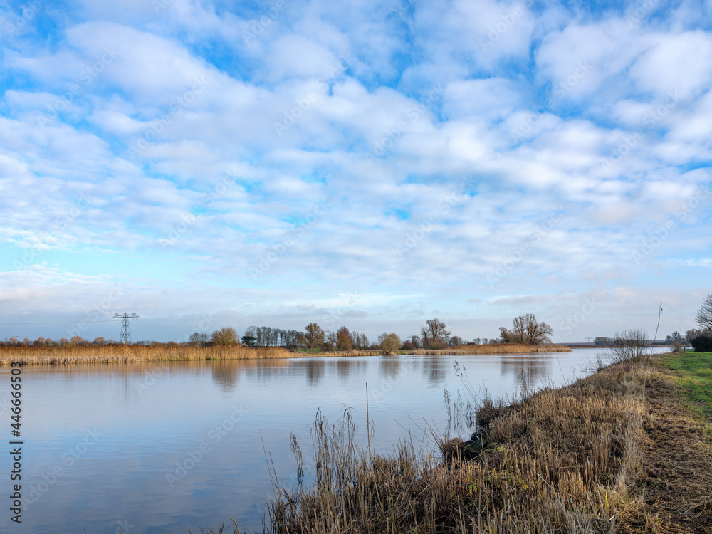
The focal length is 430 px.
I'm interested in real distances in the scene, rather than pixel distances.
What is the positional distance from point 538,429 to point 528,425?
49.6 inches

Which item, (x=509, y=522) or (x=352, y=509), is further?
(x=352, y=509)

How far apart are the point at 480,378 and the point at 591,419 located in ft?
56.9

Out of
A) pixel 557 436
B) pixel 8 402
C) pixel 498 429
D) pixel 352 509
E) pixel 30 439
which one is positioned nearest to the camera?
pixel 352 509

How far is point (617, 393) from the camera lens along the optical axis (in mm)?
10555

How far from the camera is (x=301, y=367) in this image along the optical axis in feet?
123

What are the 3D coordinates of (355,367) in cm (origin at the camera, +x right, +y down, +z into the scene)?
(-3, 888, 3812)

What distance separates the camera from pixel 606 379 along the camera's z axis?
1355cm

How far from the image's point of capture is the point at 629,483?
4.89 m

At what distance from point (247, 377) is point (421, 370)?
13185mm

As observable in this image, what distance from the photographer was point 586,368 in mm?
25609

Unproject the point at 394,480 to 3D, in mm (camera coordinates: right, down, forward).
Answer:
(502, 2766, 5551)

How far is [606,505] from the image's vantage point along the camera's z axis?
4.15 m

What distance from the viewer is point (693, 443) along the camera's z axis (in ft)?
20.9

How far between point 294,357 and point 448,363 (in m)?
26.4

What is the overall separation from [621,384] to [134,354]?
39459 mm

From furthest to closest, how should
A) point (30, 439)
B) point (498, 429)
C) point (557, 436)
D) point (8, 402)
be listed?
point (8, 402), point (30, 439), point (498, 429), point (557, 436)

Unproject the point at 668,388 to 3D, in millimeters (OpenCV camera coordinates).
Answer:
(8996, 3490, 12344)

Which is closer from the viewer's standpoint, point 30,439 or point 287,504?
point 287,504

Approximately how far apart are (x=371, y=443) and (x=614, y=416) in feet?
15.7

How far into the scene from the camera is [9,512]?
20.7 feet

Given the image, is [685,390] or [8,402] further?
[8,402]

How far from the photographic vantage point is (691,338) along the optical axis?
135 feet
